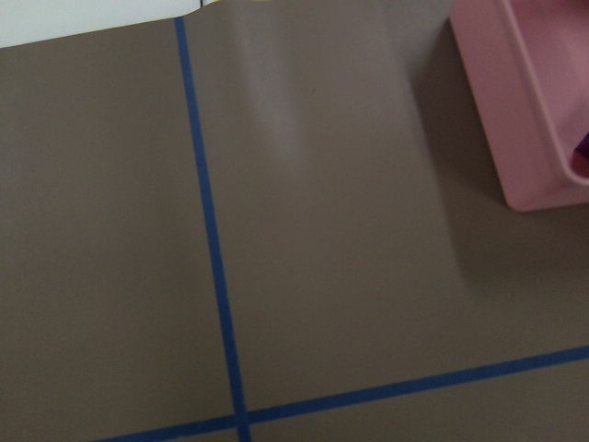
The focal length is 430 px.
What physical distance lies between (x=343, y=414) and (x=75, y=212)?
294mm

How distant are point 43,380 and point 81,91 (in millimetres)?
271

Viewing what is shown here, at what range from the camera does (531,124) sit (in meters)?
0.313

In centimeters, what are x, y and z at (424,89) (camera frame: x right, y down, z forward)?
(12.6, -13.0, 41.5)

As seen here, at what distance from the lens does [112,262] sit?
0.379 m

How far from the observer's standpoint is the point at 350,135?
405 mm

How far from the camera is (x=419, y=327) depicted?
1.170 ft

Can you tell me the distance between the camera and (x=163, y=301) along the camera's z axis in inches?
14.52

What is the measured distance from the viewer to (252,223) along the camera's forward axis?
1.263 feet

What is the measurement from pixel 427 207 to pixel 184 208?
219 millimetres

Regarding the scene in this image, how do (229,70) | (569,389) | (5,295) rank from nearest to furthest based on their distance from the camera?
1. (569,389)
2. (5,295)
3. (229,70)

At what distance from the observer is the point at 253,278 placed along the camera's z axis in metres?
0.372

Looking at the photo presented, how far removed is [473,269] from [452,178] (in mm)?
84

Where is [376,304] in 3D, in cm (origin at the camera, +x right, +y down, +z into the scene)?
(6.9, 6.9, 36.3)

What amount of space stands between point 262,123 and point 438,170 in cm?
17.0

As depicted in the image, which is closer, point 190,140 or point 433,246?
point 433,246

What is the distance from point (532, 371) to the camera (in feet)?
1.130

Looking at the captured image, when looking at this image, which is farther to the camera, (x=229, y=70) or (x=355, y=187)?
(x=229, y=70)

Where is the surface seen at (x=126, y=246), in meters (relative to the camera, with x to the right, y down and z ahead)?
(-0.150, 0.020, 0.382)

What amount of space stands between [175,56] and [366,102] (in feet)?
0.651

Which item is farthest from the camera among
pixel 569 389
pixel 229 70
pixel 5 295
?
pixel 229 70

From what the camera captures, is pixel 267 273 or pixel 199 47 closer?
pixel 267 273

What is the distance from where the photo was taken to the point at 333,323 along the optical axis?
1.181 ft
